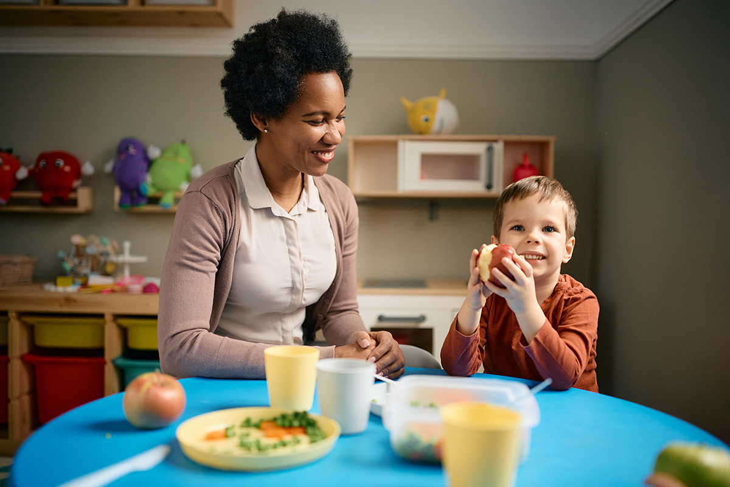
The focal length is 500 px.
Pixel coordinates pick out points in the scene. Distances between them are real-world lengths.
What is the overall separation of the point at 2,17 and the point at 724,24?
12.0 ft

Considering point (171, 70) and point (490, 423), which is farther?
point (171, 70)

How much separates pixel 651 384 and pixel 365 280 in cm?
154

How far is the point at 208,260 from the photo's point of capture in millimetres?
1159

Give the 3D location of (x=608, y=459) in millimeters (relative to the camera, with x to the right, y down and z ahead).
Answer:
(315, 281, 648)

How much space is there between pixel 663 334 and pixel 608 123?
1268mm

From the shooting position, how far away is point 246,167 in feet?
4.35

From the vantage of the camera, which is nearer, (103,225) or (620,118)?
(620,118)

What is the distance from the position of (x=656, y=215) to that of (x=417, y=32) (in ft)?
5.75

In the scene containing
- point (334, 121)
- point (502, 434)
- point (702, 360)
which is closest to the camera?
point (502, 434)

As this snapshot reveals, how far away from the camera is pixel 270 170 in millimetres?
1359

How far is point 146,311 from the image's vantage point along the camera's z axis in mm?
2537

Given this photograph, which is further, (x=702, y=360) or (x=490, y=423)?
(x=702, y=360)

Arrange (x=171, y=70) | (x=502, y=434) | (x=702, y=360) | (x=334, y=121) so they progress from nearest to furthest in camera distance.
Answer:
(x=502, y=434) < (x=334, y=121) < (x=702, y=360) < (x=171, y=70)

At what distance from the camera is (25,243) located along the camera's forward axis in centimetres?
314

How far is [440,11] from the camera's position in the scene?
121 inches

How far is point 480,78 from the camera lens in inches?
121

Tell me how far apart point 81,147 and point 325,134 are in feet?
8.37

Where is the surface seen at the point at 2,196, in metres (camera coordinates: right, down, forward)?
(-2.13, -0.28, 2.94)

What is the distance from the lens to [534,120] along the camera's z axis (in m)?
3.08

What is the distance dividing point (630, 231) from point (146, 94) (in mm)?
2907

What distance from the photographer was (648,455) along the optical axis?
0.67 metres

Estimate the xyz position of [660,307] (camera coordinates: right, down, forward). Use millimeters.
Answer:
(1277, 274, 2156)
